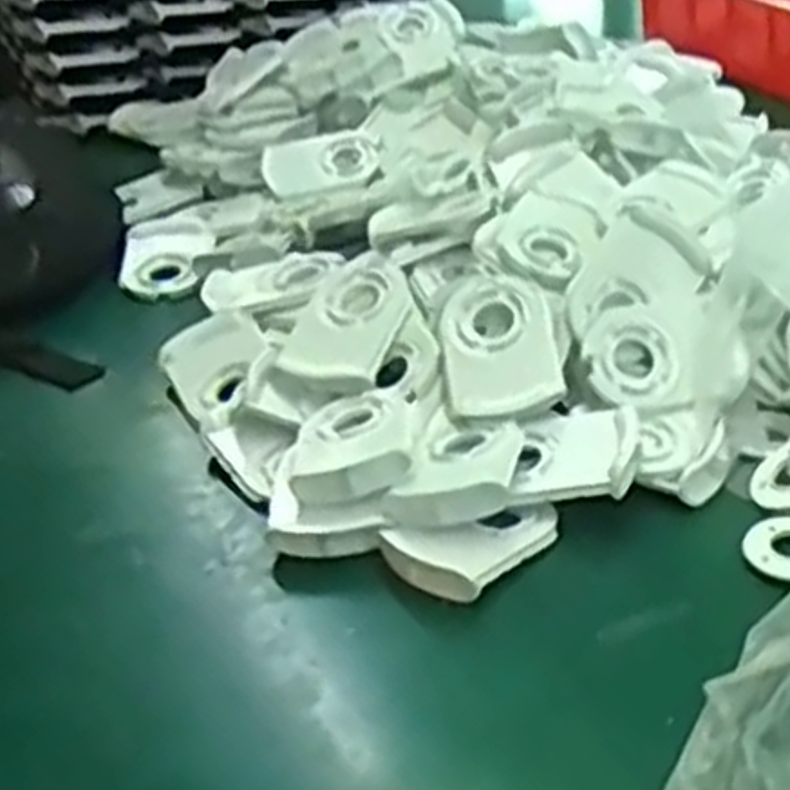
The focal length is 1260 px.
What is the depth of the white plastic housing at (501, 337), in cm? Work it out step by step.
Opposite edges: (501, 272), (501, 421)
Actual size ≈ 7.6 cm
Size in the image = 421 − 272 = 149 px
Depth = focal length × actual size ÷ size in the image = 1260 × 7.6 ÷ 149 = 64.3 cm
